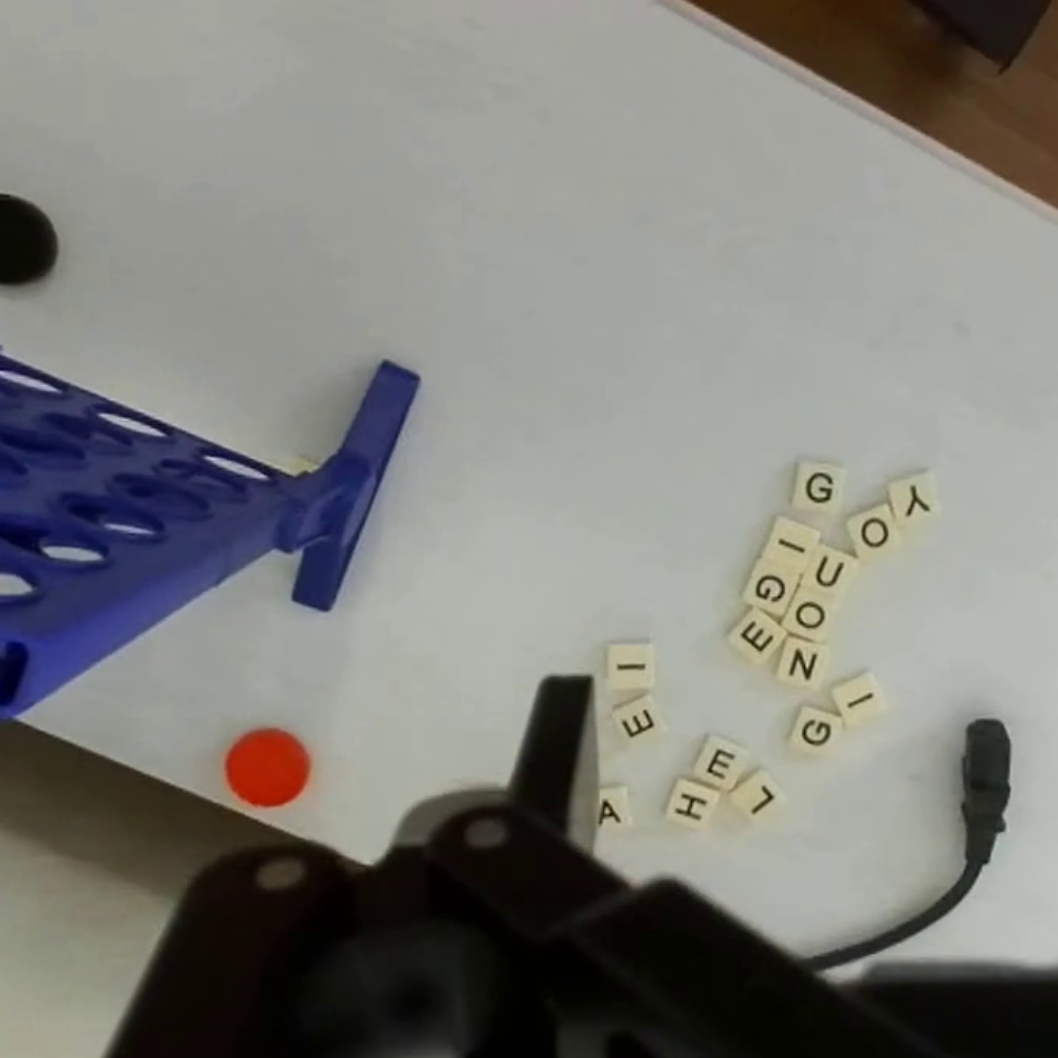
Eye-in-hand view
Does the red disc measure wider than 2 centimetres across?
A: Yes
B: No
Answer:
A: Yes
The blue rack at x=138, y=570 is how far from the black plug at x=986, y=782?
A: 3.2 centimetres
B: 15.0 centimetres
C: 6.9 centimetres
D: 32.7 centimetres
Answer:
D: 32.7 centimetres
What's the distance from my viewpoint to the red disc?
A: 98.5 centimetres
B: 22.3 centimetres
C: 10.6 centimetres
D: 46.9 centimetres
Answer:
D: 46.9 centimetres
